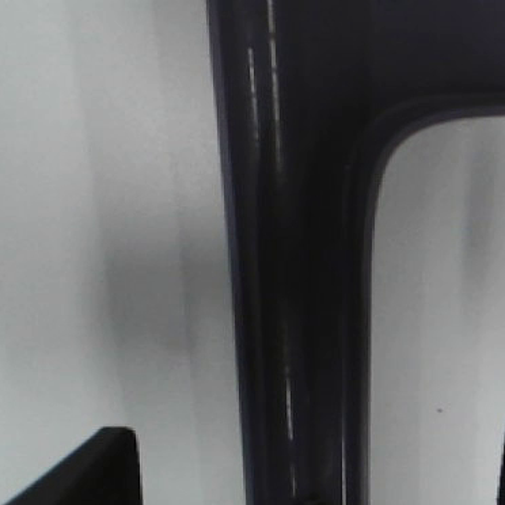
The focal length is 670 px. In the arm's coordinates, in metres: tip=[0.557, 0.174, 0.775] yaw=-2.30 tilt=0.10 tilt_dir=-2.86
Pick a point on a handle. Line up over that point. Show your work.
Handle: pixel (295, 272)
Spot straight below the gripper: (300, 358)
Error right in the picture ~ -0.002 m
Error up in the picture ~ 0.021 m
Picture right, in the arm's axes = (cos(yaw), sin(yaw)) = (cos(-2.30), sin(-2.30)) = (-0.666, -0.746)
Picture up, in the arm's axes = (-sin(yaw), cos(yaw)) = (0.746, -0.666)
Move = error right * picture right + error up * picture up = -0.002 * (-0.666, -0.746) + 0.021 * (0.746, -0.666) = (0.017, -0.012) m
Target = tip + move = (0.557, 0.174) + (0.017, -0.012) = (0.574, 0.162) m
Length of the move = sqrt(0.017**2 + (-0.012)**2) = 0.021 m
Lined up before moving (within 0.02 m)? 0.021 >= 0.02, so no
